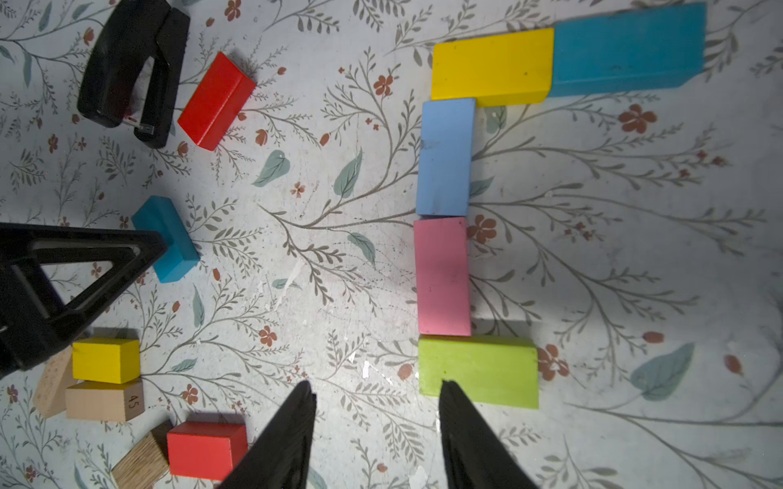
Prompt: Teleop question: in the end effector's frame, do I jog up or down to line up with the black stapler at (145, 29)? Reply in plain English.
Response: In the gripper's own frame, the vertical direction toward the black stapler at (145, 29) is up.

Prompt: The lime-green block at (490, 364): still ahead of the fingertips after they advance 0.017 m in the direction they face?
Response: Yes.

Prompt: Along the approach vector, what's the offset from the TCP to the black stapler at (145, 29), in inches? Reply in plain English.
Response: Along the tool axis, the black stapler at (145, 29) sits beyond the tool tip by 7.1 in.

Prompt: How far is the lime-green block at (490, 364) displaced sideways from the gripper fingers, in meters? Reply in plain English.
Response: Relative to the jaws, the side-to-side position of the lime-green block at (490, 364) is 0.058 m right.

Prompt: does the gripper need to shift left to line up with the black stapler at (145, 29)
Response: Yes.

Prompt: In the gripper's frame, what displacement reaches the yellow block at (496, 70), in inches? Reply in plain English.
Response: Using the gripper's own axes, the move from the fingertips to the yellow block at (496, 70) is 2.4 in right, 3.9 in up and 4.2 in forward.

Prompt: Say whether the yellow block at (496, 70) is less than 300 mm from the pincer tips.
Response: Yes.

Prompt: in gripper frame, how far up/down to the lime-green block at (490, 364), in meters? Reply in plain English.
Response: The up/down offset of the lime-green block at (490, 364) from the tool axis, in the tool frame, is 0.032 m down.

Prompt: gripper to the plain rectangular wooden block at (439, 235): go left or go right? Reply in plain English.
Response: Relative to my fingers, the plain rectangular wooden block at (439, 235) is on my right.

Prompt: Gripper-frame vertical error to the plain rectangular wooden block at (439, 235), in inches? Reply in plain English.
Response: The up/down offset of the plain rectangular wooden block at (439, 235) from the tool axis, in gripper coordinates, is 0.9 in up.

